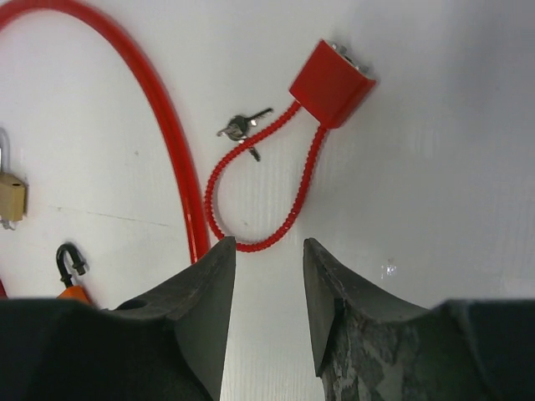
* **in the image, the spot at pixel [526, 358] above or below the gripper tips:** below
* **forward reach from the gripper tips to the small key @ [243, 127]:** 0.088 metres
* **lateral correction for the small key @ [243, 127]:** left
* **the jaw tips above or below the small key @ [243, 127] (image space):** below
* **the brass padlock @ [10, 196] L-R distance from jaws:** 0.268 metres to the left
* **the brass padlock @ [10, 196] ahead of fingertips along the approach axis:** 0.137 metres
